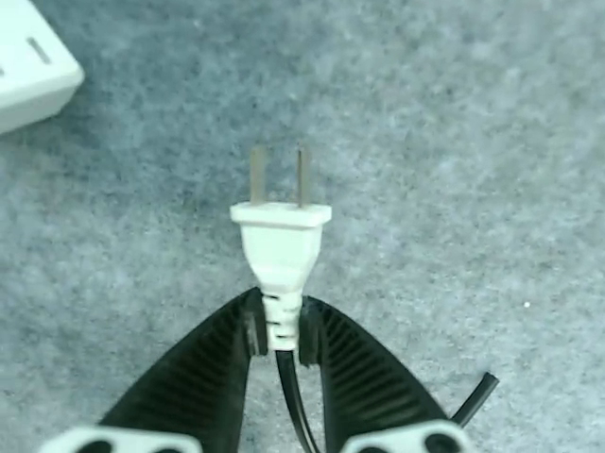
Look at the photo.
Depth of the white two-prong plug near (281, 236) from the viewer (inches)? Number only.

4.2

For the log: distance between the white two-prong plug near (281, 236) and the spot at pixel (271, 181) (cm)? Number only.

3.0

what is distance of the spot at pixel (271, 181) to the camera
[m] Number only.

0.130

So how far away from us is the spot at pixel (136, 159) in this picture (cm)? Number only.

12.8

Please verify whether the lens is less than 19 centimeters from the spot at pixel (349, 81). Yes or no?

yes

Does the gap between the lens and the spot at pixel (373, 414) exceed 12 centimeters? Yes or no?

no

